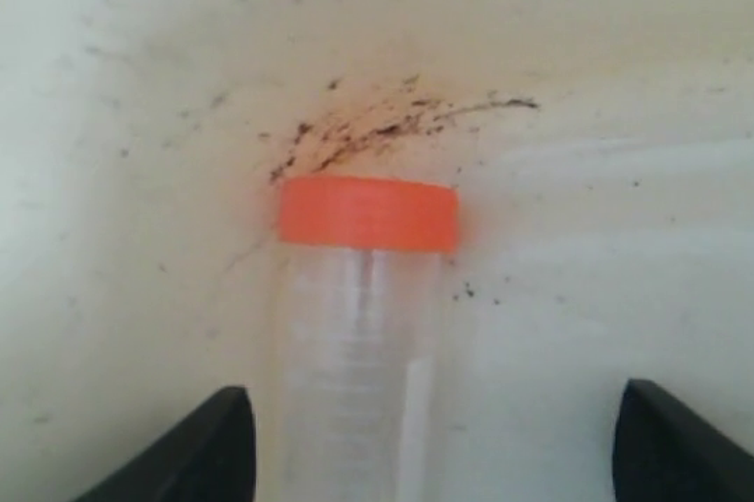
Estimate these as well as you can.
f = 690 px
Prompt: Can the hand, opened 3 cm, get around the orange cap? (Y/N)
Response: Y

